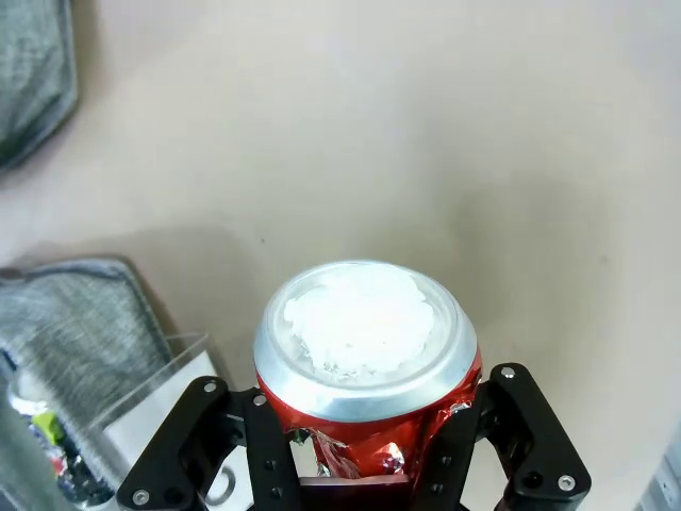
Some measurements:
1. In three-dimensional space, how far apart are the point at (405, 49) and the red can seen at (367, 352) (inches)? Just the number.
4.5
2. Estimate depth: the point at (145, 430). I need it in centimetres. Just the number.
15.8
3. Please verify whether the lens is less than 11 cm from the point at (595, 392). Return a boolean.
false
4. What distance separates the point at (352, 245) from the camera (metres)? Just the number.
0.170
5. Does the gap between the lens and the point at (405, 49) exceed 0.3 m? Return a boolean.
false
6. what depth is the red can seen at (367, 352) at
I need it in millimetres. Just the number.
94
